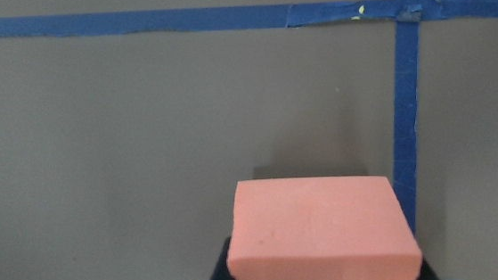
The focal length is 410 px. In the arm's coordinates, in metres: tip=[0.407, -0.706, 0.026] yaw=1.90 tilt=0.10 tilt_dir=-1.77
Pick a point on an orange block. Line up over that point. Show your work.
Orange block: at (324, 250)
Going straight down, the gripper lands at: (316, 258)
Offset right in the picture ~ 0.004 m
Offset up in the picture ~ 0.017 m
Picture right, in the arm's axes = (cos(yaw), sin(yaw)) = (cos(1.90), sin(1.90)) = (-0.323, 0.946)
Picture up, in the arm's axes = (-sin(yaw), cos(yaw)) = (-0.946, -0.323)
Move = offset right * picture right + offset up * picture up = 0.004 * (-0.323, 0.946) + 0.017 * (-0.946, -0.323) = (-0.017, -0.002) m
New position = tip + move = (0.407, -0.706) + (-0.017, -0.002) = (0.390, -0.708) m
Length of the move = sqrt((-0.017)**2 + (-0.002)**2) = 0.017 m
Lined up before moving (within 0.02 m)? 0.017 < 0.02, so yes
